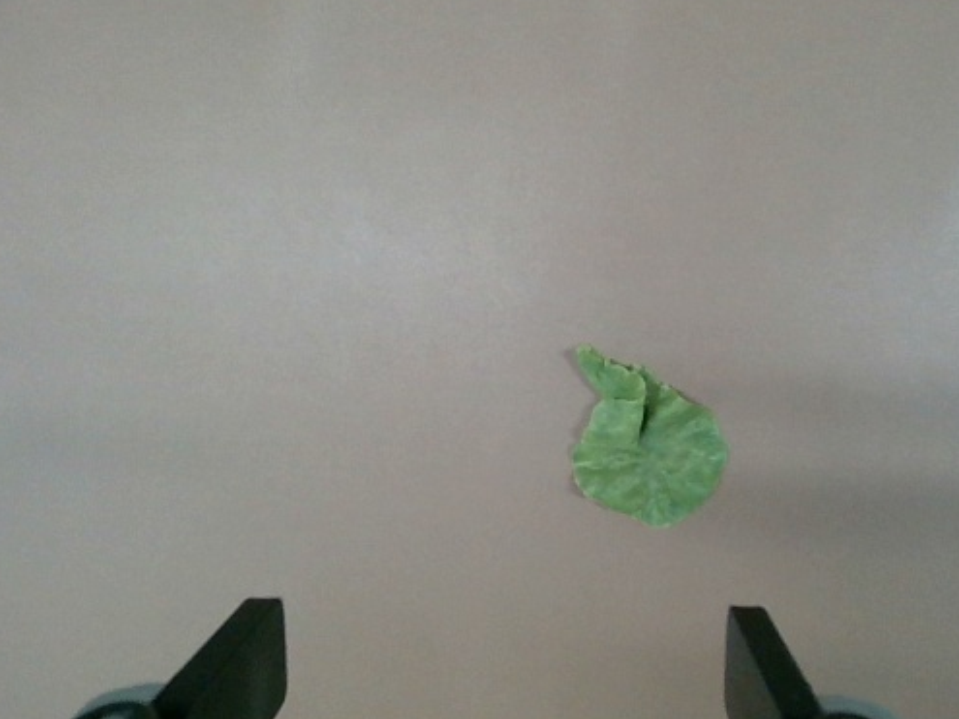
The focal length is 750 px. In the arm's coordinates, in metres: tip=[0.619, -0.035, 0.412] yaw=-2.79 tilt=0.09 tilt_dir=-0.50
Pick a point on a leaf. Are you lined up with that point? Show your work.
Leaf: pixel (649, 456)
Spot straight below the gripper: (573, 427)
Error right in the picture: about 0.058 m
Error up in the picture: about -0.022 m
Picture right, in the arm's axes = (cos(yaw), sin(yaw)) = (cos(-2.79), sin(-2.79)) = (-0.939, -0.344)
Picture up, in the arm's axes = (-sin(yaw), cos(yaw)) = (0.344, -0.939)
Move = error right * picture right + error up * picture up = 0.058 * (-0.939, -0.344) + (-0.022) * (0.344, -0.939) = (-0.062, 0.001) m
New position = tip + move = (0.619, -0.035) + (-0.062, 0.001) = (0.557, -0.034) m
Length of the move = sqrt((-0.062)^2 + 0.001^2) = 0.062 m
Lined up (within 0.02 m)? 0.062 >= 0.02, so no
